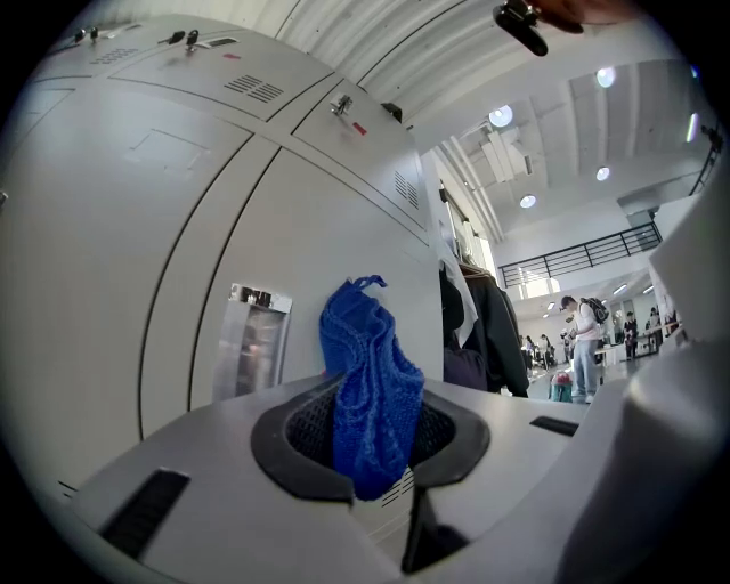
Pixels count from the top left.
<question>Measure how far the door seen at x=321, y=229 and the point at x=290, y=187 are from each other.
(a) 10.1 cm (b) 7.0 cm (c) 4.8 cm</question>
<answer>c</answer>
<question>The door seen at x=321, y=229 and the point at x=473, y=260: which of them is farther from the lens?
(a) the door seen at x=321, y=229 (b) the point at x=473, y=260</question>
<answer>b</answer>
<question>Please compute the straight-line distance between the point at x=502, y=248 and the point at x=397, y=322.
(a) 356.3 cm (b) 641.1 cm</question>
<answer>b</answer>
